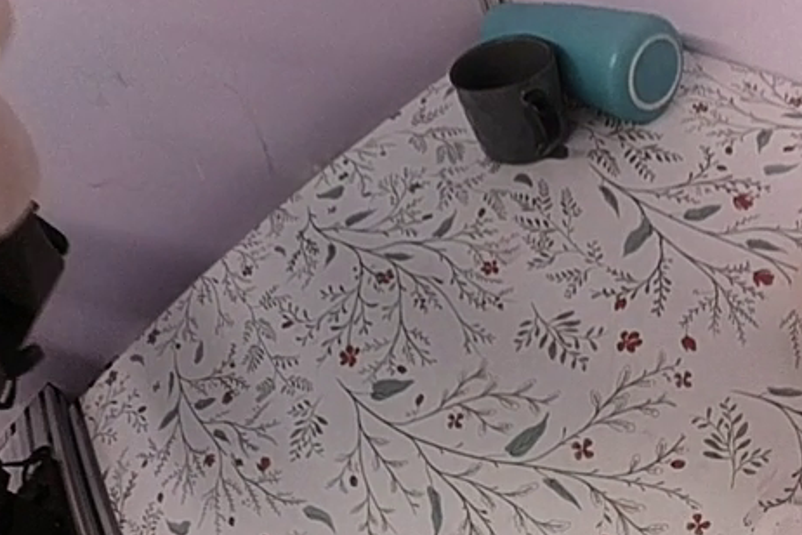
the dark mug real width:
0.082 m
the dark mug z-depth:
0.478 m
